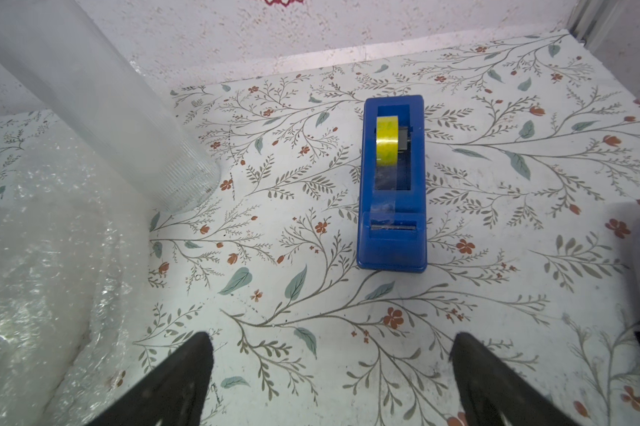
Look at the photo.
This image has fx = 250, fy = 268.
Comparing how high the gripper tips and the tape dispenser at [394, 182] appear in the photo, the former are lower.
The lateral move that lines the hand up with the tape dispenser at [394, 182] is 4.8 centimetres to the right.
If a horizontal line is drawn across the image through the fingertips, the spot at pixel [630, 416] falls below it.
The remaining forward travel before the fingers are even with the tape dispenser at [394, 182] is 13.0 centimetres.
